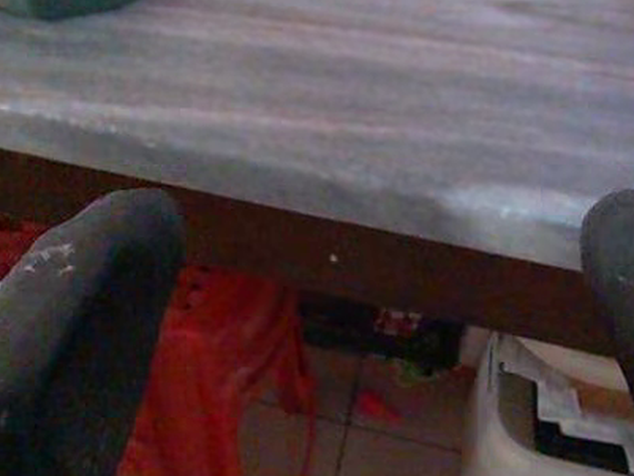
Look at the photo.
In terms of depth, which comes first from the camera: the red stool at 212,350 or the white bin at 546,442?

The red stool

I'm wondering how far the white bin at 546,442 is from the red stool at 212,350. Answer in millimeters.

405 millimeters

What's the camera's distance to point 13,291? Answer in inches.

2.7 inches

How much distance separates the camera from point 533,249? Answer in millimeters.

159 millimeters

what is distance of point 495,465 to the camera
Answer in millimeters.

726 millimeters

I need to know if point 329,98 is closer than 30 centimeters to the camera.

Yes

